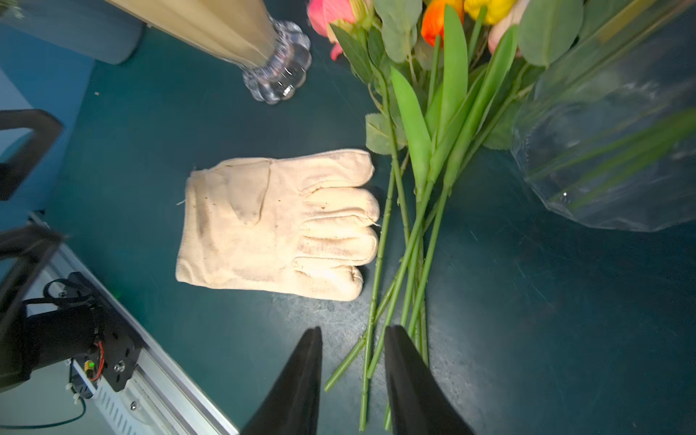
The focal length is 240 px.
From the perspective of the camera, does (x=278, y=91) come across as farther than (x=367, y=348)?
Yes

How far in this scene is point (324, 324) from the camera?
24.5 centimetres

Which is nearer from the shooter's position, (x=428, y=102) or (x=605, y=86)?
(x=605, y=86)

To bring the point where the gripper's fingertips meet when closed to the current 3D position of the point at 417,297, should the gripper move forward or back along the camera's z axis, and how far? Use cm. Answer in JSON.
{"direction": "forward", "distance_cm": 11.0}

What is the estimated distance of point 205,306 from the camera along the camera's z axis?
30.0 centimetres

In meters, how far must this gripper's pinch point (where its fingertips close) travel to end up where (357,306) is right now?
0.15

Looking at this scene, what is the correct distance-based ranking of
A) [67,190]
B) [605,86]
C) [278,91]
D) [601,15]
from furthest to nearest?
[67,190], [278,91], [601,15], [605,86]

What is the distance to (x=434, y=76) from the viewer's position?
0.21m

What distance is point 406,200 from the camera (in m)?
0.23

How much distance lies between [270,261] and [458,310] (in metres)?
0.19

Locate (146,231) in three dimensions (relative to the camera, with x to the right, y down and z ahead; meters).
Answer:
(-0.294, 0.035, 0.355)

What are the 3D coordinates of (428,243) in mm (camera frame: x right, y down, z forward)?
(72, 31, 217)

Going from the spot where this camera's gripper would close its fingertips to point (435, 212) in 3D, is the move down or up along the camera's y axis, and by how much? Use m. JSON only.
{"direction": "up", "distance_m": 0.046}

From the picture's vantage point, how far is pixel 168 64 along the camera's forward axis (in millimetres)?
381

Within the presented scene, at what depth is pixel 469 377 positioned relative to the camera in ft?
0.65

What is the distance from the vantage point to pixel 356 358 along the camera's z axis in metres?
0.23

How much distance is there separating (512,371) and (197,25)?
349 millimetres

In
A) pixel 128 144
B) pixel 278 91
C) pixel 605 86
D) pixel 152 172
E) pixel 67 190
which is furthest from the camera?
pixel 67 190

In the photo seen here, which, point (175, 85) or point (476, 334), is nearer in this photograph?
point (476, 334)

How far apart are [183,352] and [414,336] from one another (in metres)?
0.29

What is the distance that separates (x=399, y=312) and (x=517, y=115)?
0.18 meters

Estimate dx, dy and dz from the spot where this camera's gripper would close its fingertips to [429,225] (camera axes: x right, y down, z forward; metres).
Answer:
(0.073, -0.034, 0.123)

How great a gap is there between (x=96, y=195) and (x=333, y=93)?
0.44 metres

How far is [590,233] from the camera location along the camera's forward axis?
181 mm

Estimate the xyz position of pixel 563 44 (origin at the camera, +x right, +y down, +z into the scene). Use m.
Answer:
(0.153, -0.106, 0.171)

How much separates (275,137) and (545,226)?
0.28m

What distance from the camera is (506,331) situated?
19.3cm
